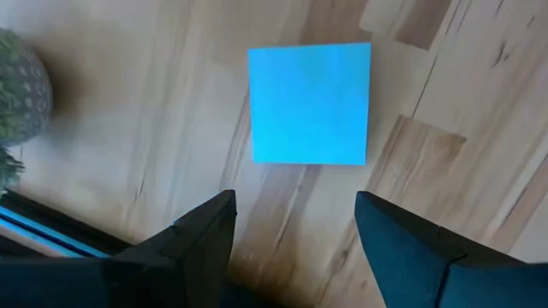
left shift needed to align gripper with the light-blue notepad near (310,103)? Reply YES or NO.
NO.
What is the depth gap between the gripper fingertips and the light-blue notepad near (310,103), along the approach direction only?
3.0 inches.
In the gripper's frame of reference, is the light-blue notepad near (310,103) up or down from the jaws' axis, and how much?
1.1 inches up.
